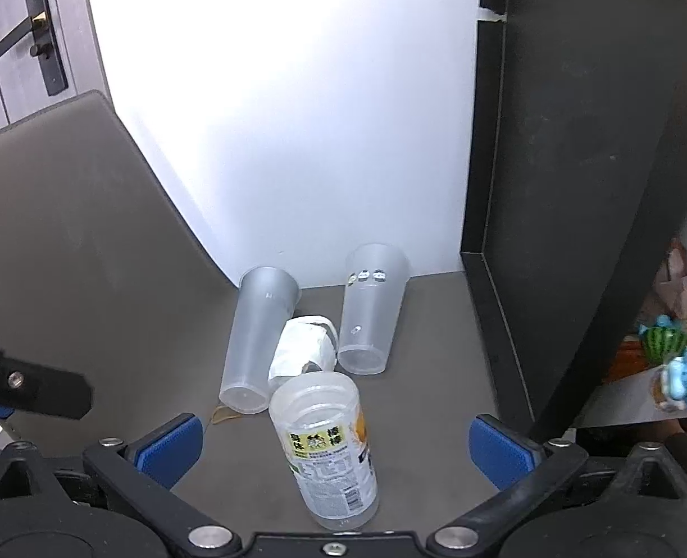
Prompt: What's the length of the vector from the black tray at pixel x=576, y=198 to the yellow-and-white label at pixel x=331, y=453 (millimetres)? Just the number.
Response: 270

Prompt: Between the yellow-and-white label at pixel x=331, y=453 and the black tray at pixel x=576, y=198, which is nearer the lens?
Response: yellow-and-white label

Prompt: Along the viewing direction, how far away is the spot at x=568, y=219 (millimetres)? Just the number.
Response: 316

